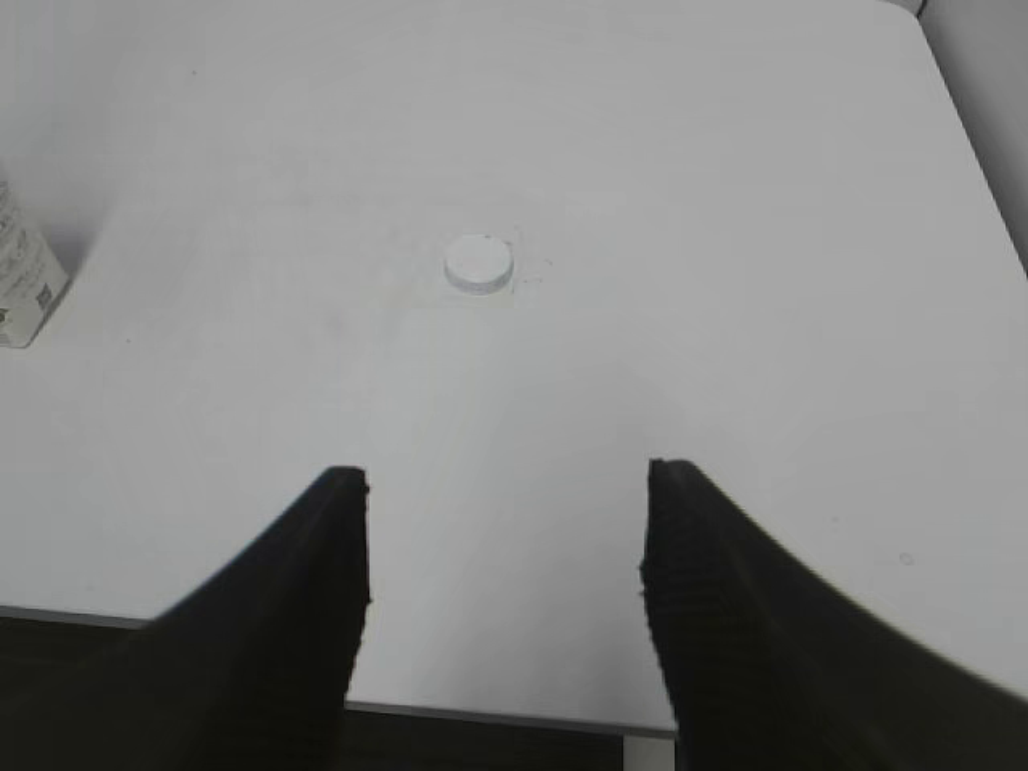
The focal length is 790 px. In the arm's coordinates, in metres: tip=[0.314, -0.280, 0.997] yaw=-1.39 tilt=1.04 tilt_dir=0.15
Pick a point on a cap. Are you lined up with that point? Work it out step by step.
Cap: at (477, 265)
Spot straight below the gripper: (471, 760)
Error right in the picture ≈ 0.000 m
Error up in the picture ≈ 0.252 m
Picture right, in the arm's axes = (cos(yaw), sin(yaw)) = (cos(-1.39), sin(-1.39)) = (0.180, -0.984)
Picture up, in the arm's axes = (-sin(yaw), cos(yaw)) = (0.984, 0.180)
Move = error right × picture right + error up × picture up = 0.000 × (0.180, -0.984) + 0.252 × (0.984, 0.180) = (0.248, 0.045) m
New position = tip + move = (0.314, -0.280) + (0.248, 0.045) = (0.562, -0.235) m
Length of the move = √(0.248² + 0.045²) = 0.252 m
Lined up (within 0.02 m)? 0.252 ≥ 0.02, so no
